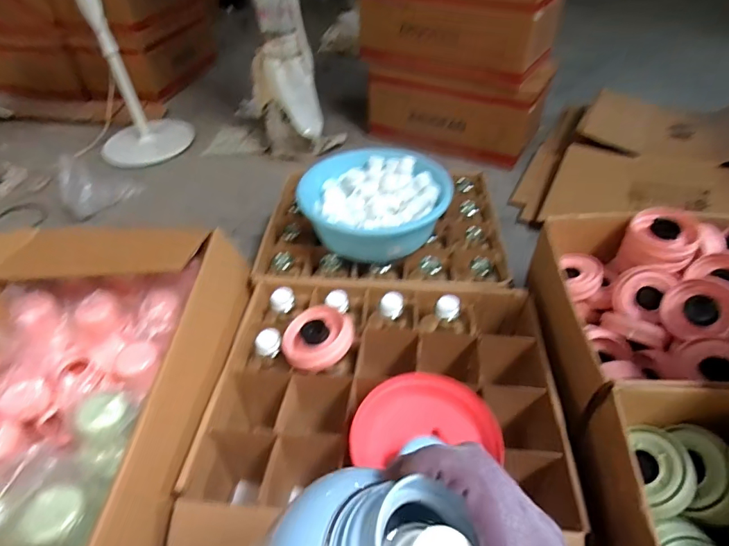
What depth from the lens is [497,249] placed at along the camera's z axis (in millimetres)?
1167

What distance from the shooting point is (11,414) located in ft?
2.663

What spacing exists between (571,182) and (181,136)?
169.3 centimetres

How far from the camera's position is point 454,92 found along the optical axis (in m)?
1.839

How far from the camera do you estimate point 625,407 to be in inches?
26.46

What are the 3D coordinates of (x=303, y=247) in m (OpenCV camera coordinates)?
(-0.154, -0.066, 1.126)

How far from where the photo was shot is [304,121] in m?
1.834

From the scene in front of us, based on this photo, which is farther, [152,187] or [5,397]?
[152,187]

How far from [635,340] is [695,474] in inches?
12.57

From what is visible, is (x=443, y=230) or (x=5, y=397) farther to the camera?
(x=443, y=230)

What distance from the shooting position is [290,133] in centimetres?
189.4

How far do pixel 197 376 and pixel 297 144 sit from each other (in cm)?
133.1

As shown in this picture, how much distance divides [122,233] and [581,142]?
1691mm

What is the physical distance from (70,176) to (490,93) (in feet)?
5.185

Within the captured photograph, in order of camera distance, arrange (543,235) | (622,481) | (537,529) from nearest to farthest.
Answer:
(537,529) < (622,481) < (543,235)

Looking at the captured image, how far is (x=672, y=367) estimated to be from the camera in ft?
2.785

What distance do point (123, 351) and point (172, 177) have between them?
3.888 ft

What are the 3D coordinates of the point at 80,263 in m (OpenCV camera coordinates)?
(-0.687, -0.023, 1.083)

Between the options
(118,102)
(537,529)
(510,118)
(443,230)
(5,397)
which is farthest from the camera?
(118,102)

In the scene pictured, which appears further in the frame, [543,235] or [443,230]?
[443,230]

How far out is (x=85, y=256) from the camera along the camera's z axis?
1099mm

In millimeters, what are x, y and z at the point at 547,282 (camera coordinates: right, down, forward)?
(372, 19, 904)

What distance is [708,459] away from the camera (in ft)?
2.202
